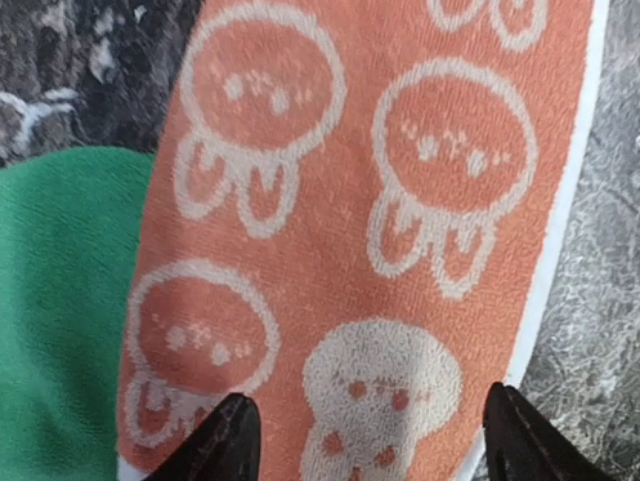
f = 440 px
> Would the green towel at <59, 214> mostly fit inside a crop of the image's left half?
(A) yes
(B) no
A
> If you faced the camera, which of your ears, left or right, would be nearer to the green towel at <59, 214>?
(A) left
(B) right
B
